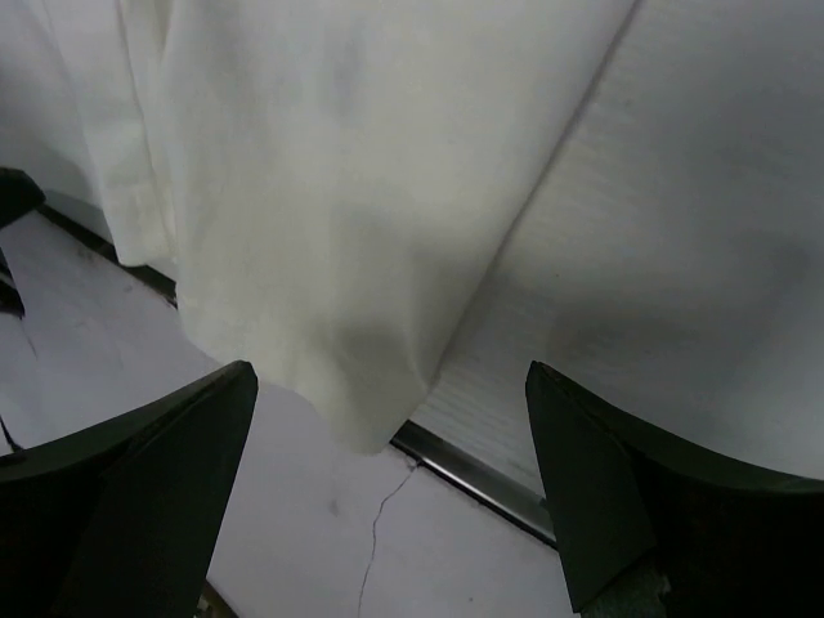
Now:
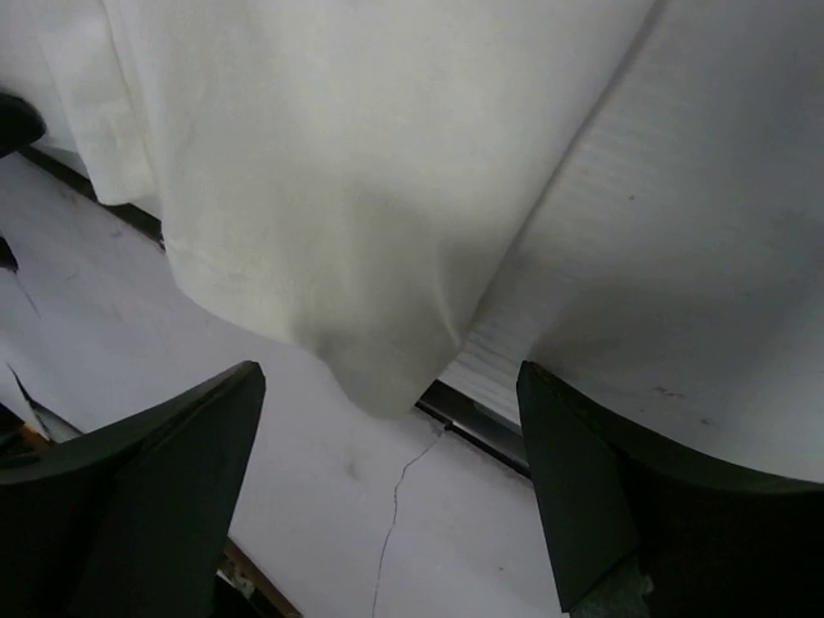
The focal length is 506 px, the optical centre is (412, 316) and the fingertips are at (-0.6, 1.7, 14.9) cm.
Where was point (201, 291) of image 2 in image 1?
[205, 342]
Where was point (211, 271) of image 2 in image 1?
[216, 324]
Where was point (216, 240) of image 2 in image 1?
[224, 298]
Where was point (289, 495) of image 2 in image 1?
[272, 532]
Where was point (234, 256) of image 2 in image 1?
[237, 310]
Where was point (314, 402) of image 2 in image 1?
[301, 440]
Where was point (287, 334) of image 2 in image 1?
[279, 370]
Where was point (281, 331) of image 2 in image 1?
[273, 368]
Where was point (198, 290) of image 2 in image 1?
[203, 341]
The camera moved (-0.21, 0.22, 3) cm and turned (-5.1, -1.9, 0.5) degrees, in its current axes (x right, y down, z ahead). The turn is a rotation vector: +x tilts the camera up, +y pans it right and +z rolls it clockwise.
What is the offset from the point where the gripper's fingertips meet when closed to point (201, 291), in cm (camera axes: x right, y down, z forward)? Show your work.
In image 1: (205, 342)
Lens distortion: small
With the camera's turn undone = (205, 342) rotated by (5.1, 1.9, -0.5) degrees = (225, 299)
Parallax in x = 225 - 201 = 24 px
Pixels from centre = 225 - 412 = -187 px
Depth = (focal length · move right - pixels from centre · move ahead) / parallax = (506 · (-0.21) - (-187) · 3) / 24 = (-106.26 - (-561)) / 24 = 454.74 / 24 = 18.9 cm
Right of the camera = (x - centre x) · depth / focal length = (201 - 412) · 18.9 / 506 = -7.9 cm
Down from the camera = (y - centre y) · depth / focal length = (291 - 316) · 18.9 / 506 = -0.9 cm
From the fingertips = (right, down, depth) - fingertips = (-7.9, -0.9, 18.9) - (-0.6, 1.7, 14.9) = (-7.3, -2.6, 4.0) cm
Between the fingers? no
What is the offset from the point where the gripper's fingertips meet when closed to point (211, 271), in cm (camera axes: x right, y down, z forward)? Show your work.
In image 1: (216, 324)
Lens distortion: small
With the camera's turn undone = (216, 324) rotated by (5.1, 1.9, -0.5) degrees = (235, 281)
Parallax in x = 235 - 211 = 24 px
Pixels from centre = 235 - 412 = -177 px
Depth = (focal length · move right - pixels from centre · move ahead) / parallax = (506 · (-0.21) - (-177) · 3) / 24 = (-106.26 - (-531)) / 24 = 424.74 / 24 = 17.7 cm
Right of the camera = (x - centre x) · depth / focal length = (211 - 412) · 17.7 / 506 = -7.0 cm
Down from the camera = (y - centre y) · depth / focal length = (271 - 316) · 17.7 / 506 = -1.6 cm
From the fingertips = (right, down, depth) - fingertips = (-7.0, -1.6, 17.7) - (-0.6, 1.7, 14.9) = (-6.4, -3.3, 2.8) cm
Between the fingers? no
